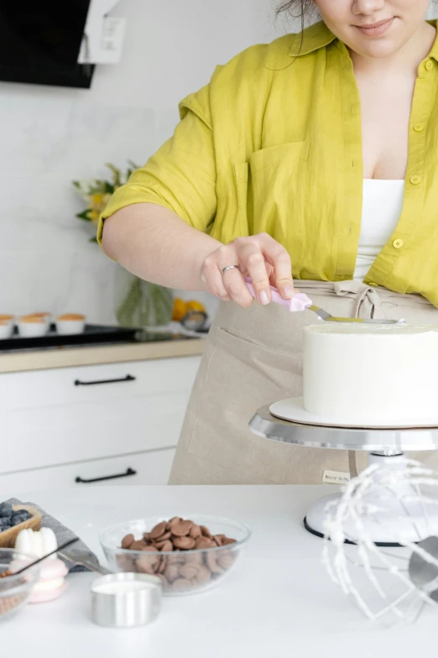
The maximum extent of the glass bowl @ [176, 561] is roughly 0.15 m.
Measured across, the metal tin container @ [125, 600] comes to 0.07 m.
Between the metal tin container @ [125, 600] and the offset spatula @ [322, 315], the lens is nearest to the metal tin container.
